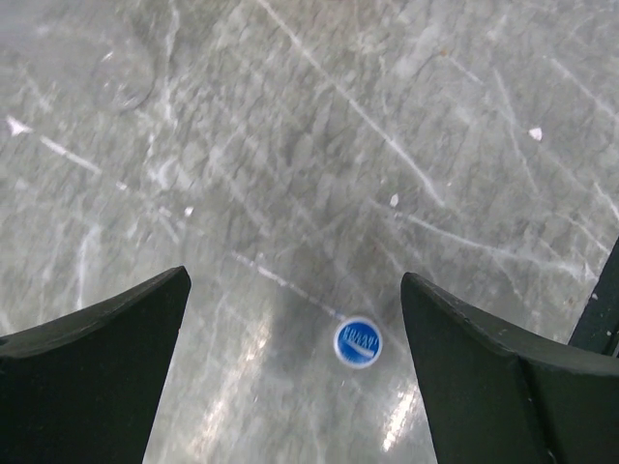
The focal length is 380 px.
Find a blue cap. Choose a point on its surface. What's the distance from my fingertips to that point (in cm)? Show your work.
Where the fingertips would meet: pixel (293, 279), depth ~ 14.9 cm
Blue cap: pixel (358, 342), depth ~ 22.4 cm
Forward = object depth - fingertip depth = 22.4 - 14.9 = 7.5 cm
Right of the fingertips ~ 3.6 cm
Down from the fingertips ~ 4.6 cm
Distance = sqrt(forward**2 + right**2 + down**2) = sqrt(7.5**2 + 3.6**2 + 4.6**2) = 9.5 cm
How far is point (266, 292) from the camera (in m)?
0.251
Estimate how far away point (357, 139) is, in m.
0.265
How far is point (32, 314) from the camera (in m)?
0.263
